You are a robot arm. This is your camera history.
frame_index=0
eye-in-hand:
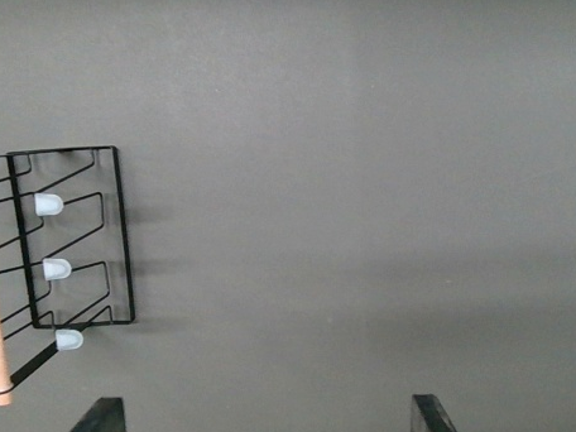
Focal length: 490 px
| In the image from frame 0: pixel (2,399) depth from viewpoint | 46.9 centimetres. |
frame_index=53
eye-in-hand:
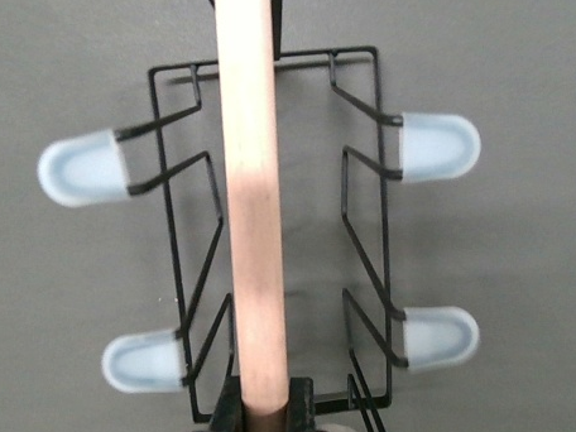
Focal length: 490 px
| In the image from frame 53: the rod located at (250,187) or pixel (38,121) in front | The rod located at (250,187). |
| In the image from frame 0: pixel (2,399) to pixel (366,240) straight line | 42.4 centimetres. |
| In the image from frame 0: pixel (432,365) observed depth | 62.3 centimetres. |
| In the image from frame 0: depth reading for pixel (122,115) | 59.1 centimetres. |
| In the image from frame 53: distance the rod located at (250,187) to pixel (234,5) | 4.2 centimetres. |
